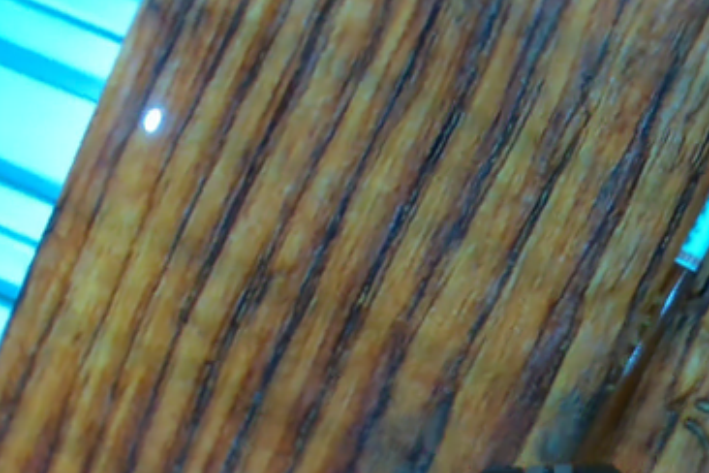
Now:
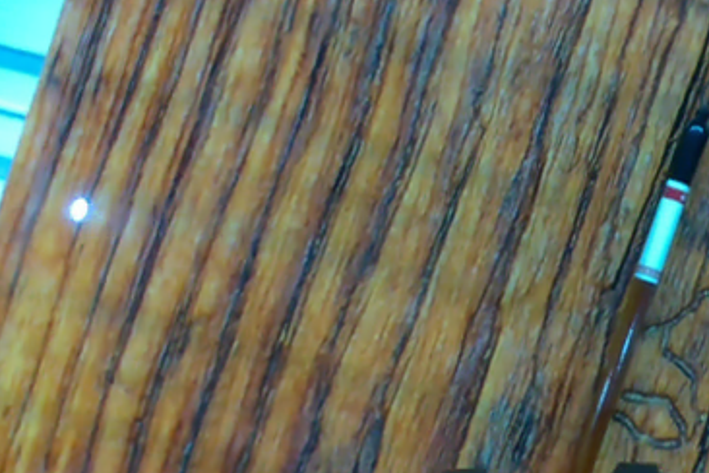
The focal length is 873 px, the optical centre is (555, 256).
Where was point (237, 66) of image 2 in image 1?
[344, 18]
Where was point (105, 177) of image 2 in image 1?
[198, 114]
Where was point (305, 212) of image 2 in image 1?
[396, 177]
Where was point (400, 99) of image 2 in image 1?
[506, 74]
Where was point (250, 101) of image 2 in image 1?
[354, 56]
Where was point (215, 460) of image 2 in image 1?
[283, 412]
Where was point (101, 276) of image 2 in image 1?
[185, 214]
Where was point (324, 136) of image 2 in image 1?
[425, 102]
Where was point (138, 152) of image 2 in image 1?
[234, 92]
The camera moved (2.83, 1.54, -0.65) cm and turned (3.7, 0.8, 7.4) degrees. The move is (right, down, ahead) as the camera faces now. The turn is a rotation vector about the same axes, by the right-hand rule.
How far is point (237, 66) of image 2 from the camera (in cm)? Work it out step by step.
In image 1: (344, 18)
Lens distortion: small
Without the rotation = (344, 18) rotated by (-3.7, -0.8, -7.4) degrees = (309, 106)
Parallax in x = 309 - 237 = 72 px
Pixels from centre = 309 - 555 = -246 px
Depth = (focal length × move right - pixels from centre × move ahead) / parallax = (873 × 2.83 - (-246) × (-0.65)) / 72 = (2470.59 - 159.9) / 72 = 2310.69 / 72 = 32.1 cm
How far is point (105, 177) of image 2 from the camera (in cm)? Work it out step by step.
In image 1: (198, 114)
Lens distortion: small
Without the rotation = (198, 114) rotated by (-3.7, -0.8, -7.4) degrees = (174, 218)
Parallax in x = 174 - 105 = 69 px
Pixels from centre = 174 - 555 = -381 px
Depth = (focal length × move right - pixels from centre × move ahead) / parallax = (873 × 2.83 - (-381) × (-0.65)) / 69 = (2470.59 - 247.65) / 69 = 2222.94 / 69 = 32.2 cm
